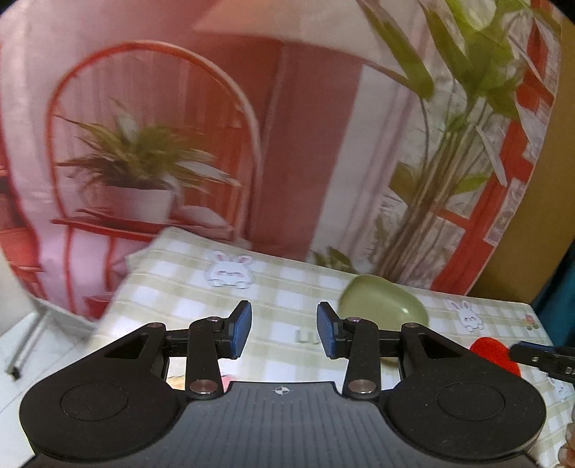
<question>distance from camera to pixel (507,214)? Answer in mm. Tell me briefly.</question>
<answer>In camera coordinates, pixel (507,214) has a depth of 399 millimetres.</answer>
<question>How far from pixel (231,37) is pixel (507,214)? Answer in mm. Tell me briefly.</question>
<answer>The segment joining pixel (507,214) and pixel (231,37) has a length of 574 millimetres.</answer>
<question>In three-dimensional space, how far apart are pixel (274,288) and pixel (449,336)? Answer in mm. Tell me briefly.</question>
<answer>A string stretched from pixel (274,288) to pixel (449,336) would measure 318 millimetres.</answer>
<question>Pixel (449,336) vs pixel (176,31): is the first one farther from the camera? Return a boolean.</question>
<answer>true</answer>
